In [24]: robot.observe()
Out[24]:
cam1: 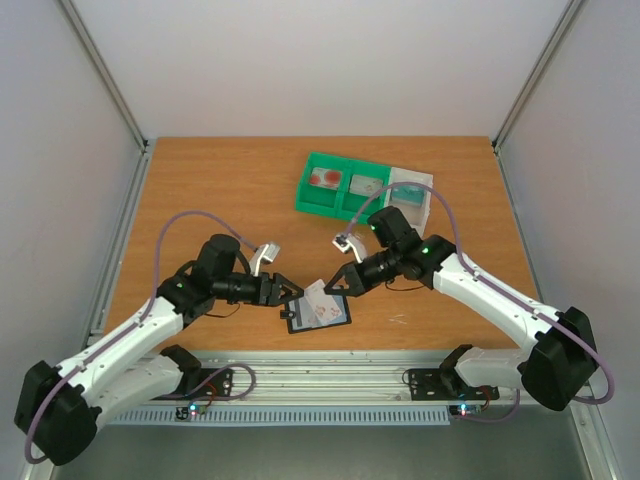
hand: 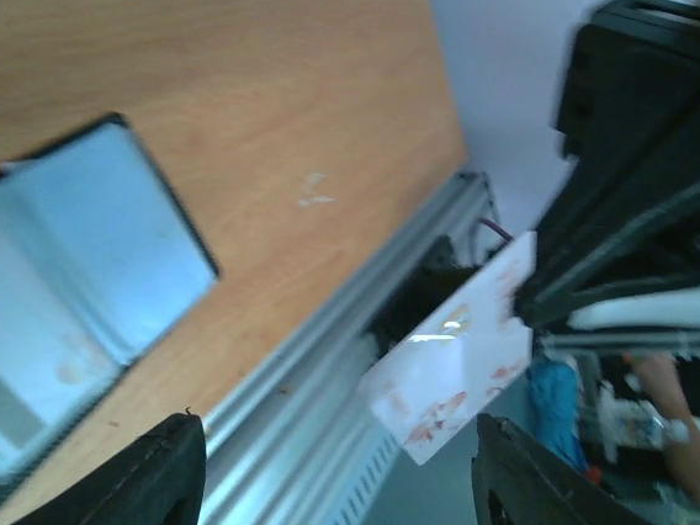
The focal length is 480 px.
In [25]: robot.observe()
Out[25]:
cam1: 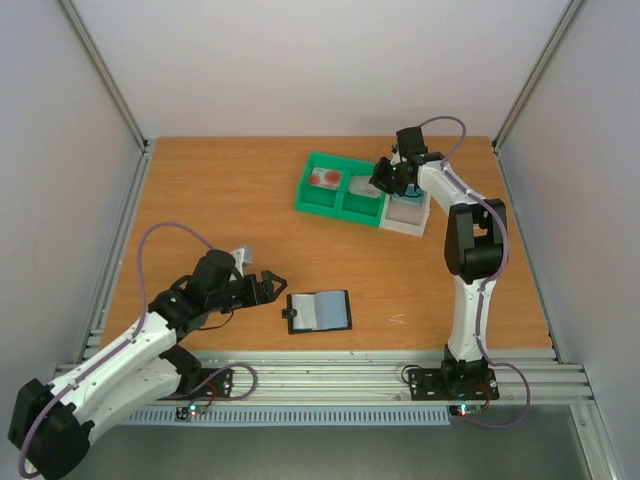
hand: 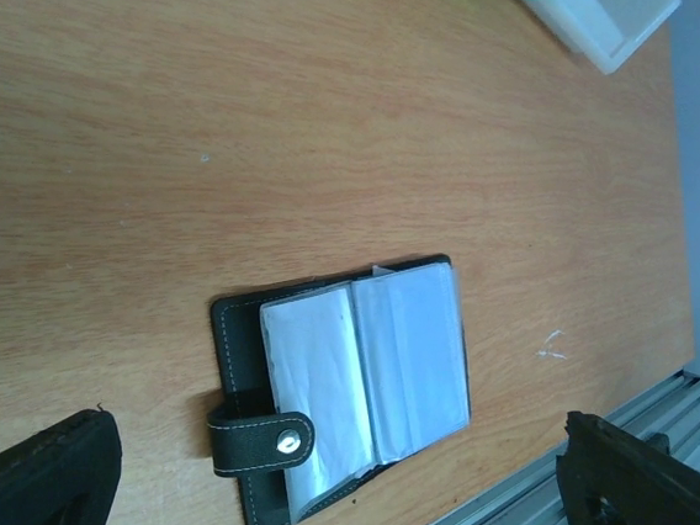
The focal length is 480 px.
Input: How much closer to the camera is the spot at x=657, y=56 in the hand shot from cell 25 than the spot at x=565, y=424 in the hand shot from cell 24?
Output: 0.175 m
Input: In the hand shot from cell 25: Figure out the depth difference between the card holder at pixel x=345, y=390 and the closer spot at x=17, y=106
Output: Roughly 0.074 m
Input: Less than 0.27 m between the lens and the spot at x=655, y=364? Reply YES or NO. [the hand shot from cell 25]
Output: NO
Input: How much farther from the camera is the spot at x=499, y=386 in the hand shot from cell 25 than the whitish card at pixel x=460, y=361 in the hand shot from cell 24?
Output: 0.200 m
